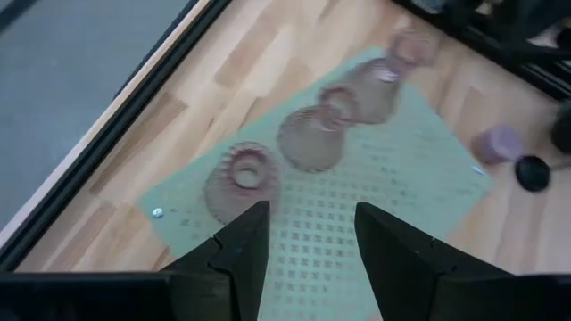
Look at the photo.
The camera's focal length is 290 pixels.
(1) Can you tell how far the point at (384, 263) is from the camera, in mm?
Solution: Estimated at 82 mm.
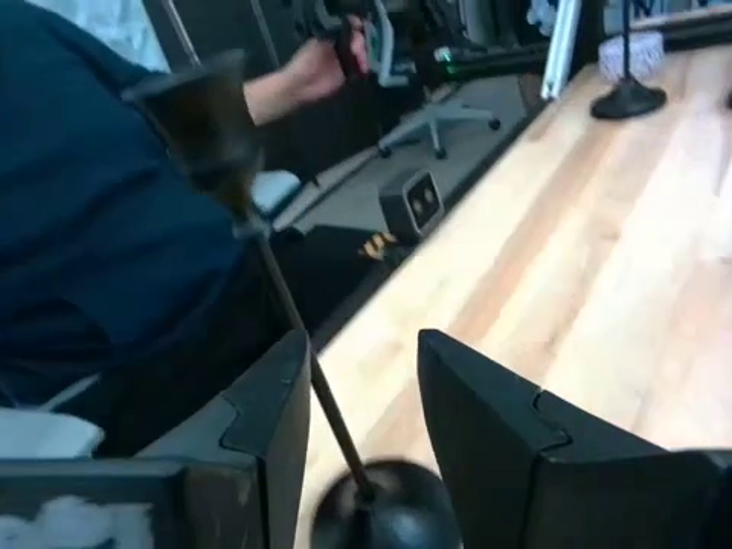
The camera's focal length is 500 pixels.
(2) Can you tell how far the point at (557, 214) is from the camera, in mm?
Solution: Estimated at 406 mm.
